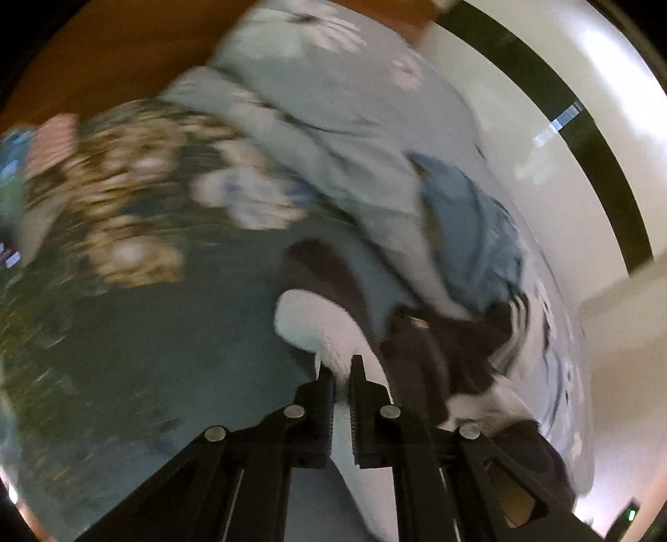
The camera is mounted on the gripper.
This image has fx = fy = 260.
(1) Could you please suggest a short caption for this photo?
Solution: Gripper over clothes on a bed
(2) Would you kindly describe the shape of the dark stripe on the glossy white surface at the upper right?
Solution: It is a long, curved band.
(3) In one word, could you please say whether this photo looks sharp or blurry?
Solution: Blurry
(4) what is distance between the pale daisy-print quilt at [334, 121] and the teal floral bedspread at [167, 334]
Answer in a sentence.
Solution: The direct distance between the pale daisy-print quilt at [334, 121] and the teal floral bedspread at [167, 334] works out to 14 inches.
(5) At what distance from the camera does the teal floral bedspread at [167, 334] appear? Answer in a sentence.
Solution: In this image, the depth of the teal floral bedspread at [167, 334] is roughly 8 inches.
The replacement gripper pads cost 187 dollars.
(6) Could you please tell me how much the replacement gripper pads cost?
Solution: 187 dollars
